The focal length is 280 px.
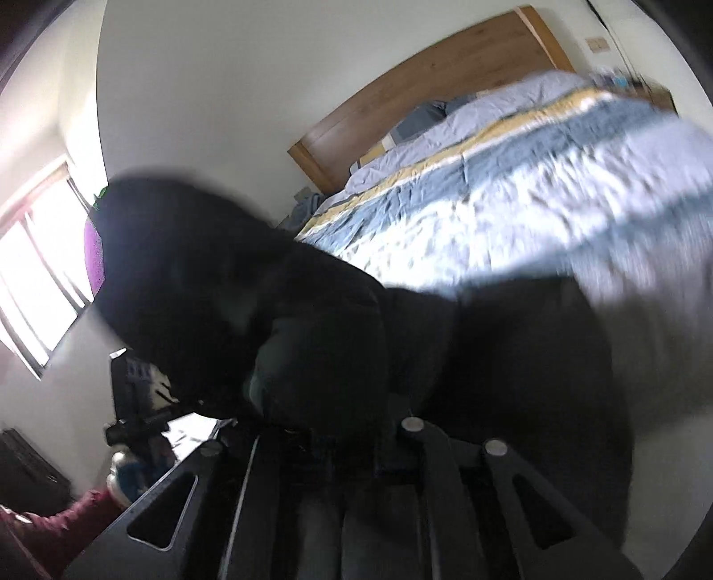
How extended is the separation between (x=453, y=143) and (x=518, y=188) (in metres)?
0.716

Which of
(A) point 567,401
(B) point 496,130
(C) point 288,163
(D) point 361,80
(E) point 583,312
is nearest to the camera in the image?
(A) point 567,401

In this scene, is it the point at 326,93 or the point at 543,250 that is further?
the point at 326,93

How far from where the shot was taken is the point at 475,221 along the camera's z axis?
44.6 cm

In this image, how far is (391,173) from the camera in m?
1.200

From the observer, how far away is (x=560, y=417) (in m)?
0.125

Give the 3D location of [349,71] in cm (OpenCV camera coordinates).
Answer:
(-2.1, -133.5, 118.4)

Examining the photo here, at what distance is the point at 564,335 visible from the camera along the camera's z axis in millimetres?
158

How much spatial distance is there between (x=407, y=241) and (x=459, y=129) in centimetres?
80.2

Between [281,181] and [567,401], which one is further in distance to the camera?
[281,181]

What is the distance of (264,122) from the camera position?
1.568 meters

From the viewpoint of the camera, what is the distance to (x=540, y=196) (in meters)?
0.359

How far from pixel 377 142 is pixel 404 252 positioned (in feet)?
4.031

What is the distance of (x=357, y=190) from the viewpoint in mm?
1326

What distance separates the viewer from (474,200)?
0.507m

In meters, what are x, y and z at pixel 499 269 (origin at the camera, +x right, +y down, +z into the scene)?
(0.193, -0.041, 0.323)

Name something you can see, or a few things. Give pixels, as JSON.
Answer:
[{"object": "bright window", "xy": [35, 276]}]
